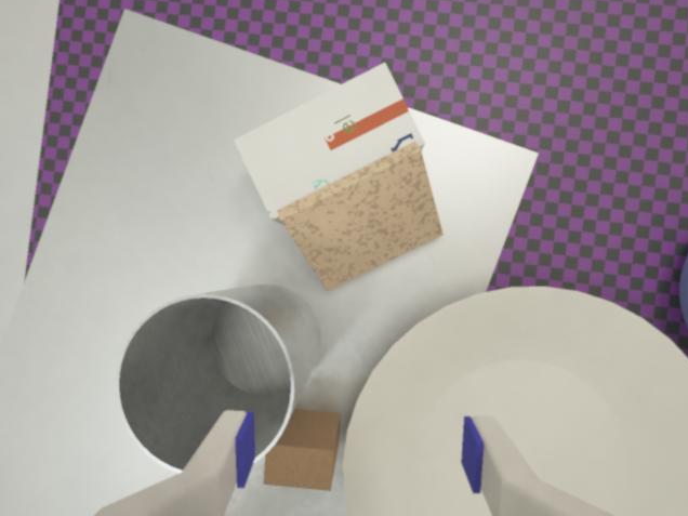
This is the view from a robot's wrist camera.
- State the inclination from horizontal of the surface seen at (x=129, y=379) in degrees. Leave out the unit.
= 90
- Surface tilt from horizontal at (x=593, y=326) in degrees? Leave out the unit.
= 26
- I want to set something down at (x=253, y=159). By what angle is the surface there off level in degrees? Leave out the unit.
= 0
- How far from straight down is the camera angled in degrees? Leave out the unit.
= 4
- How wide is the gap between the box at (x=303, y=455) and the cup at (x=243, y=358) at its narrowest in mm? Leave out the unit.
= 10
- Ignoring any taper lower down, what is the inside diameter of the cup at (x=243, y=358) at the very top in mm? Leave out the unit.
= 78
